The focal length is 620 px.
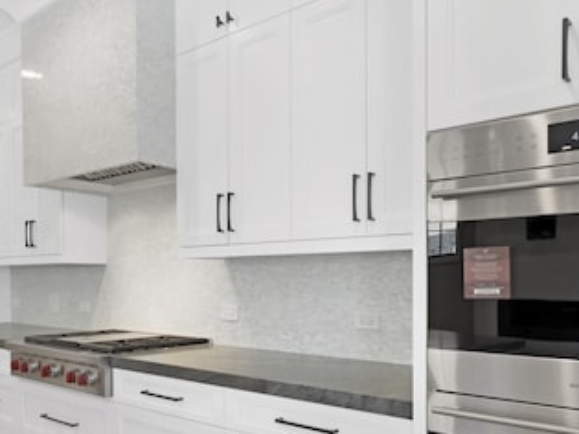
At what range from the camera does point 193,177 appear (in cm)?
285

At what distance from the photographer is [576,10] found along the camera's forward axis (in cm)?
150

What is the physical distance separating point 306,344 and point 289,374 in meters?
0.58

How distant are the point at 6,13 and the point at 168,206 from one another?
60.6 inches

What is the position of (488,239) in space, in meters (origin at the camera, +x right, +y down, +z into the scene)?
(0.49, 0.06, 1.58)

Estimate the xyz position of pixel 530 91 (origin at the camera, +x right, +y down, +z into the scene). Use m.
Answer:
(0.57, -0.29, 1.55)

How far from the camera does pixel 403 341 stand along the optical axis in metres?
2.42

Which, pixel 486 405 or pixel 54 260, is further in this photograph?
pixel 54 260

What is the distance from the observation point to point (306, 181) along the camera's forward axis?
95.2 inches

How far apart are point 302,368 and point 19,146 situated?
2.68 meters

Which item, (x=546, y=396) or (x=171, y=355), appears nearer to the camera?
(x=546, y=396)

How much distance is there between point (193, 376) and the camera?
228 cm

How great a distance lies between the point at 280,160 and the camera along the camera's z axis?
98.7 inches

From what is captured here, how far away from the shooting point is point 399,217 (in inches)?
84.7

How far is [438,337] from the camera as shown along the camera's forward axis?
5.38 ft

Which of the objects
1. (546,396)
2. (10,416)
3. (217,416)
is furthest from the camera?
(10,416)

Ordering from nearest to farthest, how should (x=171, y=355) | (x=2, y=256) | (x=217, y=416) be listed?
1. (x=217, y=416)
2. (x=171, y=355)
3. (x=2, y=256)

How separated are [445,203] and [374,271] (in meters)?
0.93

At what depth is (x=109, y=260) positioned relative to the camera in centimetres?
381

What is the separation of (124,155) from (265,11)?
2.97ft

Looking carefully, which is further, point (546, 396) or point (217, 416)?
point (217, 416)

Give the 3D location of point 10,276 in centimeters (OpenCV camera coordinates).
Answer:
(-220, 47, 472)

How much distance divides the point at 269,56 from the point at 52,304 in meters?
2.65
